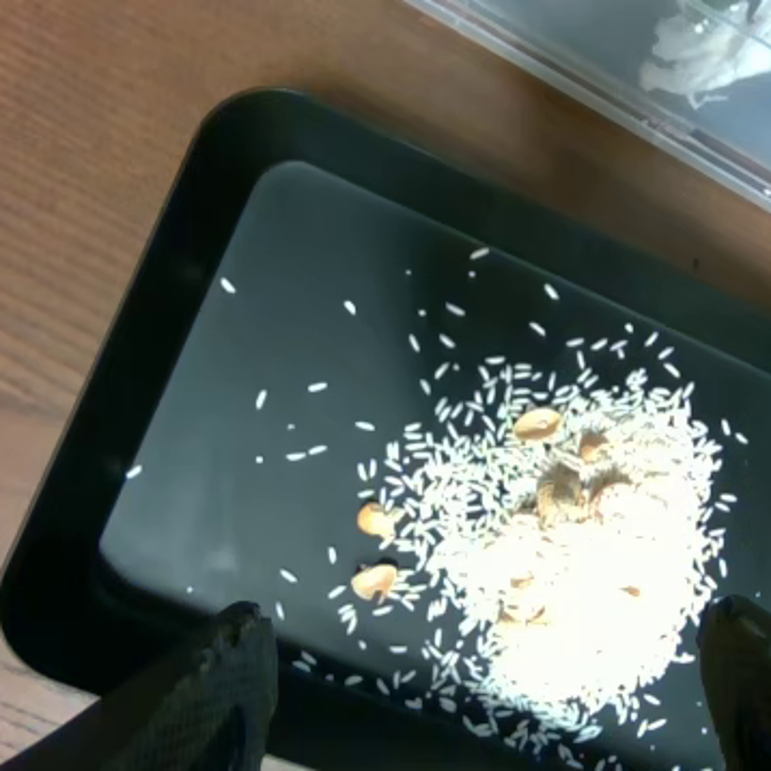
to reach the black tray near [162, 545] do the jaws go right? (yes/no) No.
How far must I push the gripper forward so the fingertips line up with the black tray near [162, 545]? 12.0 cm.
